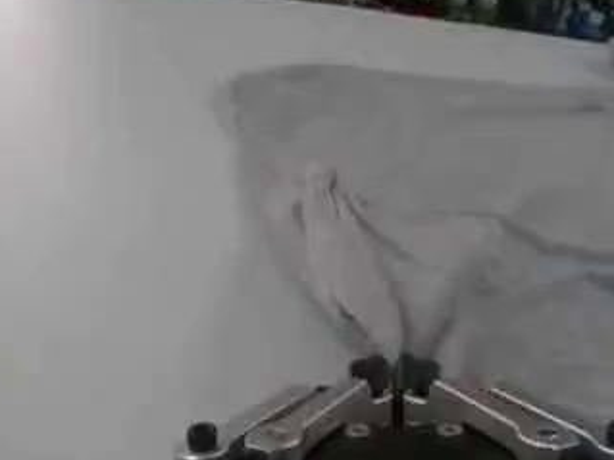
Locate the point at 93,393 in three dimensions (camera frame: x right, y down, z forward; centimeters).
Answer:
(-7.9, 6.0, 24.3)

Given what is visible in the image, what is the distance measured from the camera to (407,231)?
0.330 m

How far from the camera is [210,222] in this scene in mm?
326

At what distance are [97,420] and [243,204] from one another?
0.140m

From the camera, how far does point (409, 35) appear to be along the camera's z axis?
0.550 m

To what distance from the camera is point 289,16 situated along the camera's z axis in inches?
21.27

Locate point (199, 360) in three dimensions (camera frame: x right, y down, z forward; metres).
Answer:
(-0.043, 0.052, 0.260)

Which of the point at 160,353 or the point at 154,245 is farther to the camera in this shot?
the point at 154,245

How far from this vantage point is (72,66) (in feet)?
1.392

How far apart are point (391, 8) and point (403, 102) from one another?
0.950 m

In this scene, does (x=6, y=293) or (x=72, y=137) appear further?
(x=72, y=137)

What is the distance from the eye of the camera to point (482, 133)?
1.412ft

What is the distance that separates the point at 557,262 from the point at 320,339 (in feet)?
0.471

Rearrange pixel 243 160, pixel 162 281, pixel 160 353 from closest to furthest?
pixel 160 353 < pixel 162 281 < pixel 243 160

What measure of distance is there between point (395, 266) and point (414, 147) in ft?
0.407

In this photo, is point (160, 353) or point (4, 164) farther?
point (4, 164)

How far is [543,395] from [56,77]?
0.341 m

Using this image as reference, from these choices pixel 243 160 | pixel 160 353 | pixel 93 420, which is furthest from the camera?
pixel 243 160

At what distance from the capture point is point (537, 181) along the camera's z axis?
1.293ft

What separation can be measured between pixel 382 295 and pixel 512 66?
341mm

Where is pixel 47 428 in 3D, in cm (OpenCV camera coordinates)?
(-9.0, 6.9, 23.0)

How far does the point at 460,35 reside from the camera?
0.570 meters

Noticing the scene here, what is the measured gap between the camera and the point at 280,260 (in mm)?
312
